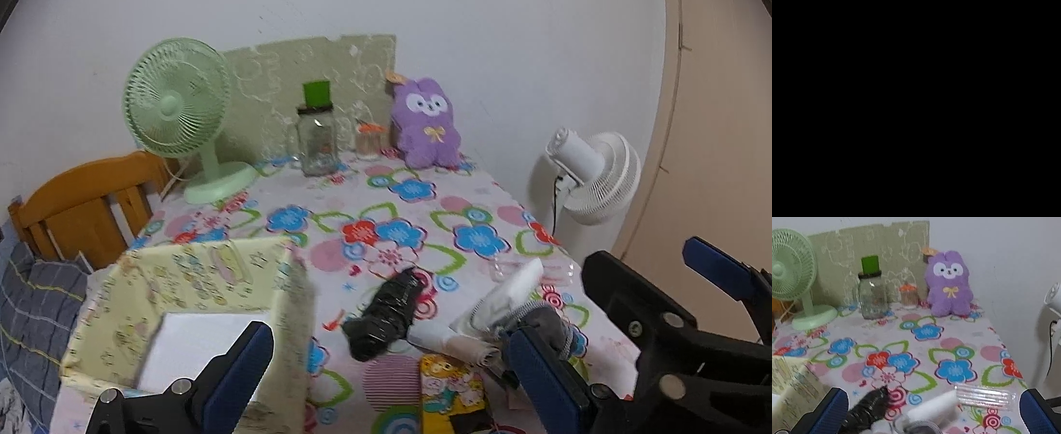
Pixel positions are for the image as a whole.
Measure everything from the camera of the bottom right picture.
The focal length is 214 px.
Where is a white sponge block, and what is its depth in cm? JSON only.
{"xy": [935, 407], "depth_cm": 22.6}
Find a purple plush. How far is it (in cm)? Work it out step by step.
Position in the image: (949, 283)
Endpoints: (927, 287), (968, 283)
Size in the image = sqrt((968 - 927)^2 + (287 - 283)^2) = 41 px
Real size ≈ 12.6 cm
Distance = focal length * real size / size in the image = 214 * 12.6 / 41 = 65.8 cm
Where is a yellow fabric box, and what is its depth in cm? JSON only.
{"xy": [772, 380], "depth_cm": 29.7}
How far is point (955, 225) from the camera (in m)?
0.650
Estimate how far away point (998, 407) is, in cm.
30.9
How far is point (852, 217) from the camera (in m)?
0.614
